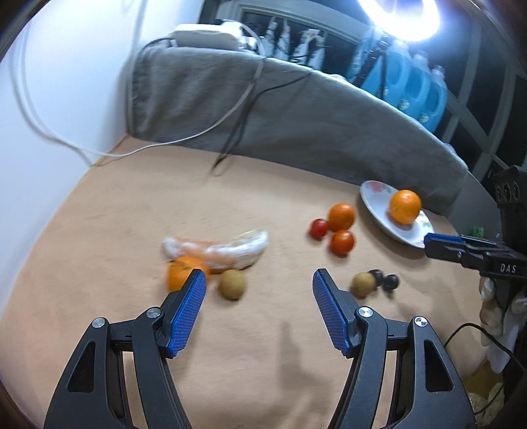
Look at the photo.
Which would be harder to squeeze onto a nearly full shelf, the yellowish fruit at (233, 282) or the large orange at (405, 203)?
the large orange
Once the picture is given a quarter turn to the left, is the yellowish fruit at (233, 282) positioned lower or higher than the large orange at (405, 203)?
lower
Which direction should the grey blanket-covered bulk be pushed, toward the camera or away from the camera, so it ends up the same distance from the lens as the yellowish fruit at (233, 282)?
toward the camera
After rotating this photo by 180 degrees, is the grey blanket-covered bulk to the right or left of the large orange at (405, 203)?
right
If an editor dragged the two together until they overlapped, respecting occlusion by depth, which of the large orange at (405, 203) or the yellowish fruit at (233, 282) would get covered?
the large orange
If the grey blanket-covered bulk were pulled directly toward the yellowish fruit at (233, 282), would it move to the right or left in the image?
left
